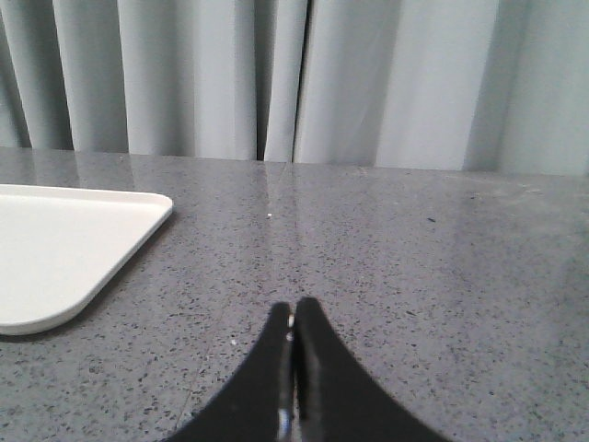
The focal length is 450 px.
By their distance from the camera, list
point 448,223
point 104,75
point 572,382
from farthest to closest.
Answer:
point 104,75, point 448,223, point 572,382

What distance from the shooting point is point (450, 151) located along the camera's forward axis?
2.063ft

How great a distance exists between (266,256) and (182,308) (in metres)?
0.093

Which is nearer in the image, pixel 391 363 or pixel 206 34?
pixel 391 363

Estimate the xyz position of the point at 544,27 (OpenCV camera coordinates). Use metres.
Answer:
(0.324, -0.235, 0.587)

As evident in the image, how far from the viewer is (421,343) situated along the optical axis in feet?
0.890

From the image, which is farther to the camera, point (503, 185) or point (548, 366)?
point (503, 185)

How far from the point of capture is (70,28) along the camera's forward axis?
0.613m

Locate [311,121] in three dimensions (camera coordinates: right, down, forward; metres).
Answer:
(0.027, -0.122, 0.622)

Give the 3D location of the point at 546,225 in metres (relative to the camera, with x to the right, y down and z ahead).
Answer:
(0.253, 0.015, 0.455)

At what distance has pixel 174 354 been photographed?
0.835ft

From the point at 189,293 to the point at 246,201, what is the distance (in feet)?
0.622

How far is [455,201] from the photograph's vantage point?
20.13 inches

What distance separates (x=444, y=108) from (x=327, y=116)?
6.18 inches

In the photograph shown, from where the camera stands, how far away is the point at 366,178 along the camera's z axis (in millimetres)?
582

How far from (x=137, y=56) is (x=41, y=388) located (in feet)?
1.607

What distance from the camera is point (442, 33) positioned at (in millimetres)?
586

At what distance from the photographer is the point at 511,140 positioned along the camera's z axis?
2.133 feet

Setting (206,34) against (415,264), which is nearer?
(415,264)

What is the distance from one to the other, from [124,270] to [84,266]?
1.18 inches

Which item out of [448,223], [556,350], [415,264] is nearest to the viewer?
[556,350]

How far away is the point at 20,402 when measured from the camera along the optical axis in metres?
0.219

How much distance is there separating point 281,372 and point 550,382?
225 mm
